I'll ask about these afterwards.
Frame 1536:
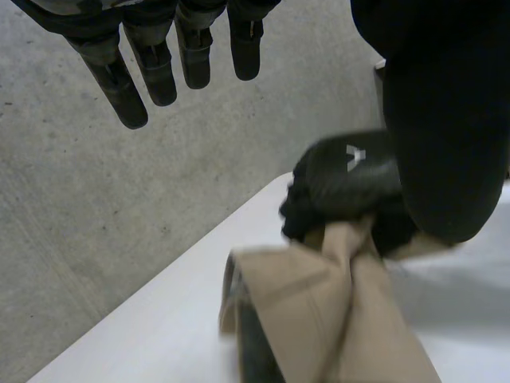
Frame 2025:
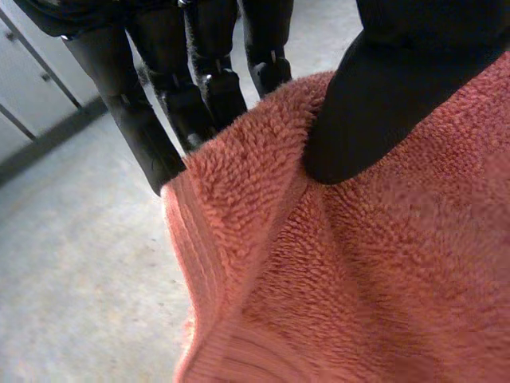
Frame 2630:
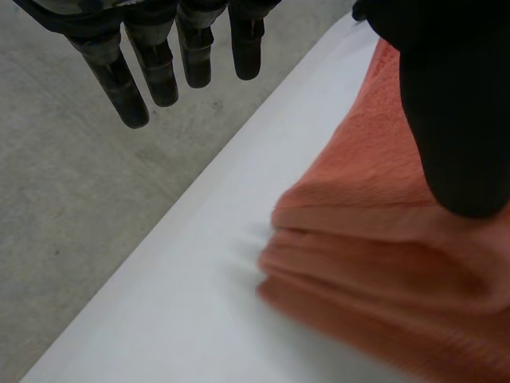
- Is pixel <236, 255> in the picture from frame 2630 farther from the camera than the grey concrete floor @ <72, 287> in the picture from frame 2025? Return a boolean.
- False
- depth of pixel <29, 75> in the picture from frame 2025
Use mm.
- 1050 millimetres
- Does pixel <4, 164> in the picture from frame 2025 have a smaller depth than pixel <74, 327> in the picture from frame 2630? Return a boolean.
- False
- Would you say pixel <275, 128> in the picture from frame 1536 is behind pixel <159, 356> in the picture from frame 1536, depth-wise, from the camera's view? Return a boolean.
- True
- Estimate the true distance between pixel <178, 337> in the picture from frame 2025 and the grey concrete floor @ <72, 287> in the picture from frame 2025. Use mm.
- 338 millimetres
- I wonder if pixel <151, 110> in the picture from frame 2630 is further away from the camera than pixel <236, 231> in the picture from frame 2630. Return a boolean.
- True
